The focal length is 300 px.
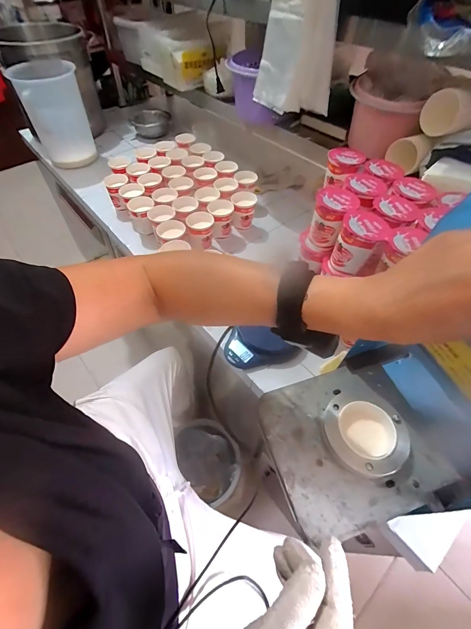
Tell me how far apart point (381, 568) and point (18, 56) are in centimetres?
202.1

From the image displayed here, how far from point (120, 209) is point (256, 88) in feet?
1.578

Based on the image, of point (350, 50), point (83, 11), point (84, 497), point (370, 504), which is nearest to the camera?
point (84, 497)

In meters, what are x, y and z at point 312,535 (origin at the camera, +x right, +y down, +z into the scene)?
(0.082, 0.237, 0.330)

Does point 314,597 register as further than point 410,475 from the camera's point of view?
No

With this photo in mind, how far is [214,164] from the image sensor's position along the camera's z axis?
912 mm

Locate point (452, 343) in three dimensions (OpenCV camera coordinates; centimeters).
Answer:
(21.4, 2.8, 30.5)

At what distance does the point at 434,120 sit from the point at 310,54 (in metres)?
0.259

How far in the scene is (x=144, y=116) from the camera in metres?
1.204

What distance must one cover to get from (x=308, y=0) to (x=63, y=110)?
2.422ft

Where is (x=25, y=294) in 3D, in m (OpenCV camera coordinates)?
(-0.165, -0.016, 0.228)

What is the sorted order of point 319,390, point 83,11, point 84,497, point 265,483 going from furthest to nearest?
point 83,11
point 265,483
point 319,390
point 84,497

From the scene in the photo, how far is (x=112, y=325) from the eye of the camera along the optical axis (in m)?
0.298

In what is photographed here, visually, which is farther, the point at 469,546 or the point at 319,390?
the point at 469,546

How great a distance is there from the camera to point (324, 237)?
0.518 m

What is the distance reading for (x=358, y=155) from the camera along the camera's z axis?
57.5 cm

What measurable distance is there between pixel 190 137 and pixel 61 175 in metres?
0.518

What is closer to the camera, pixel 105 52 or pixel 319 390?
pixel 319 390

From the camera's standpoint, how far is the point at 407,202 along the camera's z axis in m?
0.490

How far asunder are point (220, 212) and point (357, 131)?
0.365 metres

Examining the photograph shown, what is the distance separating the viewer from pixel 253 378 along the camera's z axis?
588 mm

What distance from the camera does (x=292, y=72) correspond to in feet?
1.946

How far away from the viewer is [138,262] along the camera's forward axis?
1.066 feet
